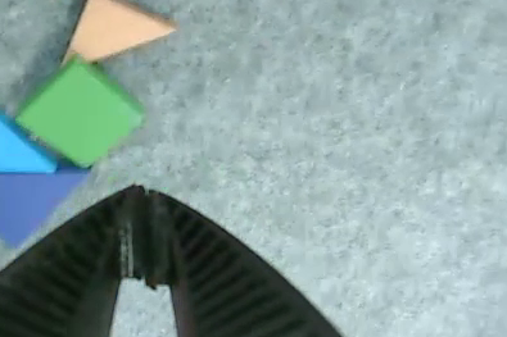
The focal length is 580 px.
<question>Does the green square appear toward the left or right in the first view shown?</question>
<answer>left</answer>
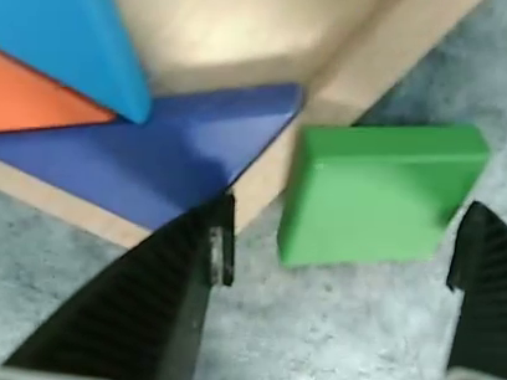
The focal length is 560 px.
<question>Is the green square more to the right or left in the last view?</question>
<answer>right</answer>
